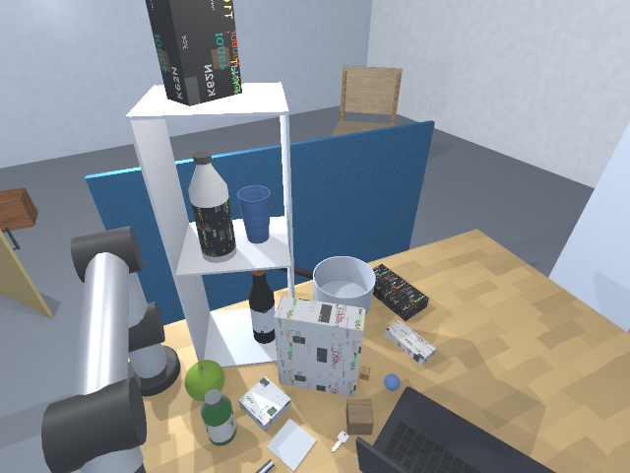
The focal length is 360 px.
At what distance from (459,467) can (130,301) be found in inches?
27.27

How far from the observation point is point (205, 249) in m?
0.69

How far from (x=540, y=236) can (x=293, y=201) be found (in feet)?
6.11

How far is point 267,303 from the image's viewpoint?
2.704ft

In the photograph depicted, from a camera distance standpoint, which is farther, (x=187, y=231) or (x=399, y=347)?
(x=399, y=347)

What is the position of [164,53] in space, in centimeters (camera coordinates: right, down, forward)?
(-21.7, -26.4, 52.0)

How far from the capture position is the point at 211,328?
36.94 inches

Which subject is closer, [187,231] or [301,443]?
[301,443]

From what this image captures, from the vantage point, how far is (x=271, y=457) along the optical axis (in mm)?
692

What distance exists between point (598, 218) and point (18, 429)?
240.2 cm

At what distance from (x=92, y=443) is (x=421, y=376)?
0.66 metres

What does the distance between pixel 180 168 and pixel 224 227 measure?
1.721 feet

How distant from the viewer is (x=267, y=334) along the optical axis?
88.3cm

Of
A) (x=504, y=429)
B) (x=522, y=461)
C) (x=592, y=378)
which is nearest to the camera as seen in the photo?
(x=522, y=461)

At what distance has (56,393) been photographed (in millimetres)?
1432

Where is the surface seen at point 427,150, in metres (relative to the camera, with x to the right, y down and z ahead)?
(0.465, -0.355, 1.480)

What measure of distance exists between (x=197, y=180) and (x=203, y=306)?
40.4 cm

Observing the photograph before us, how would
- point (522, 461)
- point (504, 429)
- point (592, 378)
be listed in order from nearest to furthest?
1. point (522, 461)
2. point (504, 429)
3. point (592, 378)

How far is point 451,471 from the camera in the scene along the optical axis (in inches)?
26.14

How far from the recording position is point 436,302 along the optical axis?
1.03 metres

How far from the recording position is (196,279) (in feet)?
2.77

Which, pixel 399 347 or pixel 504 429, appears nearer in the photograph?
pixel 504 429

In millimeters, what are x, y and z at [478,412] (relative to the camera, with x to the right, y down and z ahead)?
(351, 376, 768)
